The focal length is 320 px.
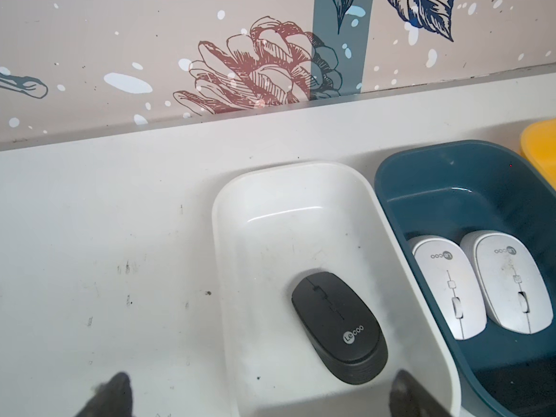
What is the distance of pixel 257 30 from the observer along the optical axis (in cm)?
44.8

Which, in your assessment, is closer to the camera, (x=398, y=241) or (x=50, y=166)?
(x=398, y=241)

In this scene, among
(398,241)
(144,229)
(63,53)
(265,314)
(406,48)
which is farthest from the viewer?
(406,48)

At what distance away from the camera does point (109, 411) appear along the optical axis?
0.256ft

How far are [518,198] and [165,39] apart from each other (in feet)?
1.535

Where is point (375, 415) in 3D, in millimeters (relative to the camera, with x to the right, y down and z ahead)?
(80, 161, 274)

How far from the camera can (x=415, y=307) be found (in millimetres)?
270

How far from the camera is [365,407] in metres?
0.278

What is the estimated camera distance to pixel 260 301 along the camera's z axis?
32.8 cm

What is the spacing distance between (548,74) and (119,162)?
68.2cm

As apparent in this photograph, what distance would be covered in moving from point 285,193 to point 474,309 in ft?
0.683

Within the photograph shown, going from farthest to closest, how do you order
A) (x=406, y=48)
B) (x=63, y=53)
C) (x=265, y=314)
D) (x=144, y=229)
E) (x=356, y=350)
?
(x=406, y=48)
(x=63, y=53)
(x=144, y=229)
(x=265, y=314)
(x=356, y=350)

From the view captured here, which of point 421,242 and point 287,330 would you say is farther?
point 421,242

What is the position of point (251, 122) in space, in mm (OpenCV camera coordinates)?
(-41, -122, 483)

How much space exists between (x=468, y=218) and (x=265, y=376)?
28.0cm

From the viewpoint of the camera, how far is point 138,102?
488 mm

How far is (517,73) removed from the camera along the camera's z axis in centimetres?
56.4

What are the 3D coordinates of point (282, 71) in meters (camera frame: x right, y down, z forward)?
(0.006, -0.202, 0.501)

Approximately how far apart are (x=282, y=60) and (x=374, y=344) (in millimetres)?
390

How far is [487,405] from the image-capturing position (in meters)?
0.226

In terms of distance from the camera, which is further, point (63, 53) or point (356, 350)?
point (63, 53)

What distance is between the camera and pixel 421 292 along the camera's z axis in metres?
0.272

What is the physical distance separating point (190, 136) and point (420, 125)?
0.336 meters
